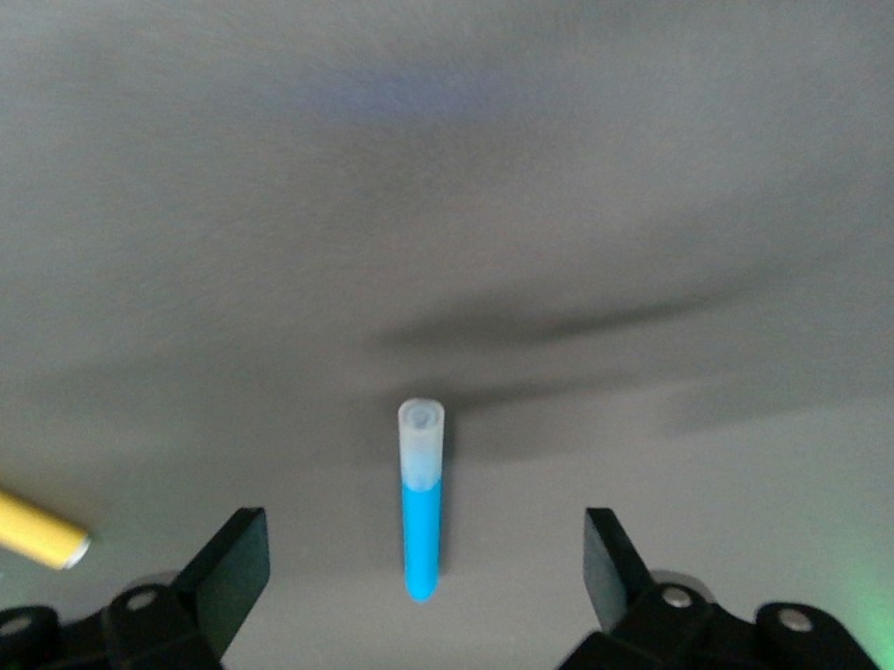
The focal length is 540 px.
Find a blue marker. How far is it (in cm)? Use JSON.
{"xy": [421, 418], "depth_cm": 17.8}
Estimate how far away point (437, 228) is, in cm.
13.7
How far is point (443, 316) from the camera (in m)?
0.156
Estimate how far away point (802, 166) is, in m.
0.122
